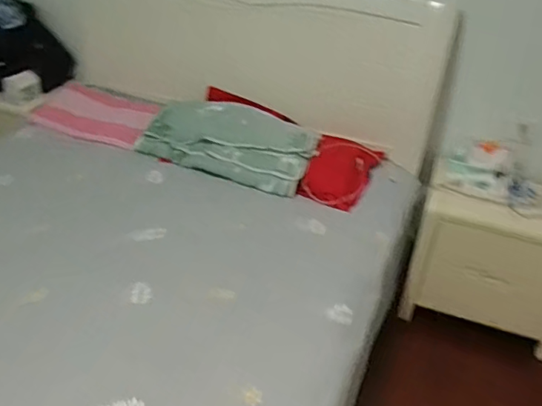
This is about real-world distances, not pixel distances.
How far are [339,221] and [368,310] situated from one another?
30.2 centimetres

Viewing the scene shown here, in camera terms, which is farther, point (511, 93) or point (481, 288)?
point (511, 93)

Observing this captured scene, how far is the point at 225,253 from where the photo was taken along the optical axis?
1585mm

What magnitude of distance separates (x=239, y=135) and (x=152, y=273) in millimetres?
676

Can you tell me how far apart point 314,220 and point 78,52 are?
127.6cm

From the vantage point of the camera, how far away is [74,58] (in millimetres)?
2193

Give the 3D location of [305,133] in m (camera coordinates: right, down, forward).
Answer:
(0.129, -0.257, 1.969)

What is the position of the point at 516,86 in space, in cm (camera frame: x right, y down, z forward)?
(96.6, -46.0, 210.0)

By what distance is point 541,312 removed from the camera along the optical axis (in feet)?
5.996

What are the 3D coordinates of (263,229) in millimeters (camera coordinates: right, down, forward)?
(-23, 82, 1651)

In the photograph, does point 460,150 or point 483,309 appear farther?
point 460,150

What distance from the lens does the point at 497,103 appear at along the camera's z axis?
2.134m

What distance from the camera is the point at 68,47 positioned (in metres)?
2.081

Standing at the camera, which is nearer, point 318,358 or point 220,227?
point 318,358

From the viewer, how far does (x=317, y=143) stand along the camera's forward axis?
6.229ft

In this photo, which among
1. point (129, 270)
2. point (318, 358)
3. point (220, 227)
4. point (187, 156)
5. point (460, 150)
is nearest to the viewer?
point (318, 358)

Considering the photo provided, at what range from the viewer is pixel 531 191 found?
188.1 centimetres

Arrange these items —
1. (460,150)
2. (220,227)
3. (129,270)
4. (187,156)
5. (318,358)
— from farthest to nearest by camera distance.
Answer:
(460,150) > (187,156) > (220,227) > (129,270) > (318,358)

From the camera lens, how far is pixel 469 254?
182.6 cm

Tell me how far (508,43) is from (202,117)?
48.13 inches

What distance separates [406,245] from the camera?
6.197ft

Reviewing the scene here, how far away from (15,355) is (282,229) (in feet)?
2.657

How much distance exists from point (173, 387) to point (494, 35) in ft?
5.767
